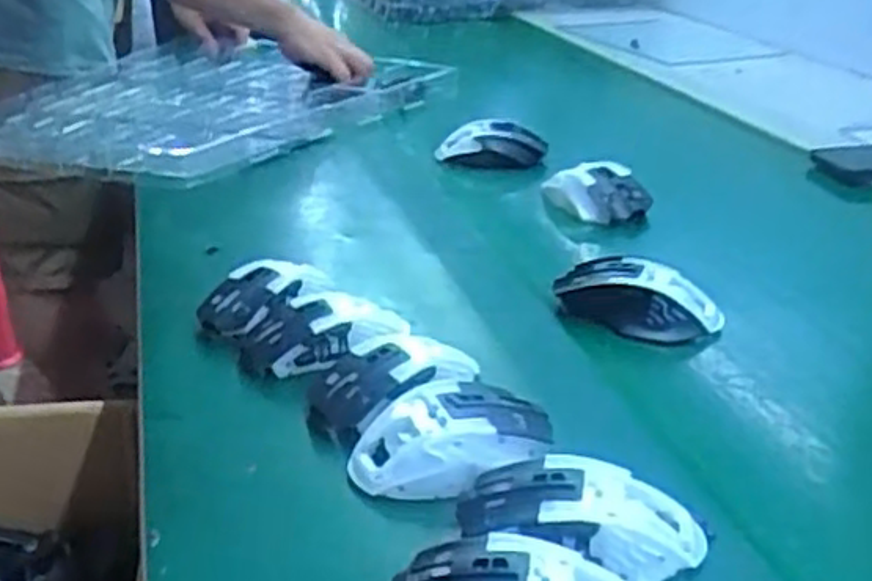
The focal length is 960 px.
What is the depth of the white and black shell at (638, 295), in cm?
68.3
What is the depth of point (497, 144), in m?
0.990
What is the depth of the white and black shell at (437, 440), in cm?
54.4
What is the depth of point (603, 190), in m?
0.845
